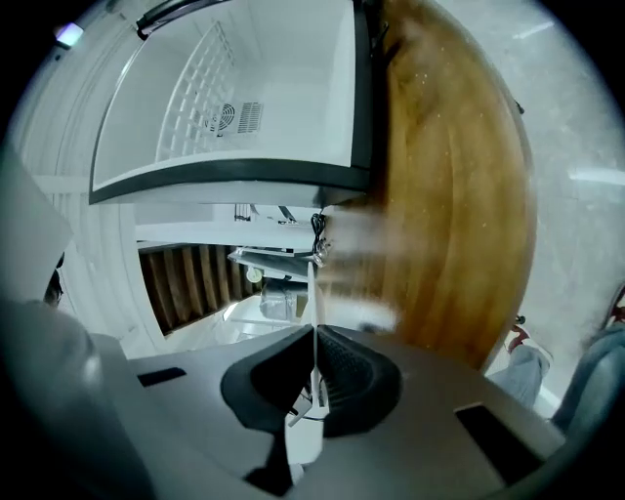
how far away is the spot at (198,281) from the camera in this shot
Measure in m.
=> 2.28
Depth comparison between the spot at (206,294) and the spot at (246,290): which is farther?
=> spot at (246,290)
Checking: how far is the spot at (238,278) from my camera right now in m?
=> 2.95
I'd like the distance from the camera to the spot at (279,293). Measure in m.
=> 2.34
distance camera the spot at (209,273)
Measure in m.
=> 2.40
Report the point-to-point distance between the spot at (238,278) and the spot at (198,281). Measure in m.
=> 0.83
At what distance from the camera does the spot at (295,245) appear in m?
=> 1.25
